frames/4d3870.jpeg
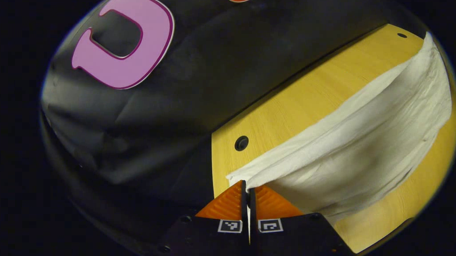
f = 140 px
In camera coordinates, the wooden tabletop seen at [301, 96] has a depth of 0.343 meters.
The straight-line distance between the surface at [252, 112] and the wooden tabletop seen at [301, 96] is 0.170 meters.
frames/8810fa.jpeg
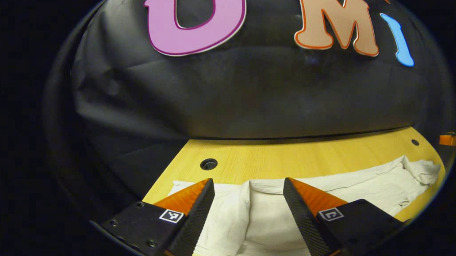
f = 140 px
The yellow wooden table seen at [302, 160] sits 0.352 meters from the camera.
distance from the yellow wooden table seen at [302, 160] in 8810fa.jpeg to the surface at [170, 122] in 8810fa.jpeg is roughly 0.440 meters
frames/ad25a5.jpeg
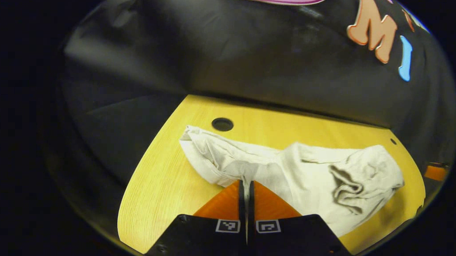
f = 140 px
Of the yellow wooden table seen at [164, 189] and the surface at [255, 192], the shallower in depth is the surface at [255, 192].
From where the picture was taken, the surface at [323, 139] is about 0.338 meters away.
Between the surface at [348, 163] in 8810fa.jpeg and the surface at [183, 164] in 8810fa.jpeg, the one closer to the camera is the surface at [348, 163] in 8810fa.jpeg.
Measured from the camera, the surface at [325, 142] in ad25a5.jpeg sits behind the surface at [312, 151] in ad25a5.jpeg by 0.074 meters.
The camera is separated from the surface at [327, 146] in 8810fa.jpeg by 0.369 meters.
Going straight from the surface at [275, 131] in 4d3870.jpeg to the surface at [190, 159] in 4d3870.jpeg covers 0.381 meters.
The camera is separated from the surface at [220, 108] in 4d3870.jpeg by 0.431 meters.
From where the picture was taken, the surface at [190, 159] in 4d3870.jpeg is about 0.567 meters away.
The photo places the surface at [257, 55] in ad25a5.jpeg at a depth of 0.282 meters.
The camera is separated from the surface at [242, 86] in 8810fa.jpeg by 0.333 meters.
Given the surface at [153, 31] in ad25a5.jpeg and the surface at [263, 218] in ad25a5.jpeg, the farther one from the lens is the surface at [153, 31] in ad25a5.jpeg.
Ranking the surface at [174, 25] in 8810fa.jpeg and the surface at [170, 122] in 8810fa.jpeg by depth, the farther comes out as the surface at [170, 122] in 8810fa.jpeg.
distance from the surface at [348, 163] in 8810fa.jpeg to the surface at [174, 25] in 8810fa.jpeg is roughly 0.623 meters
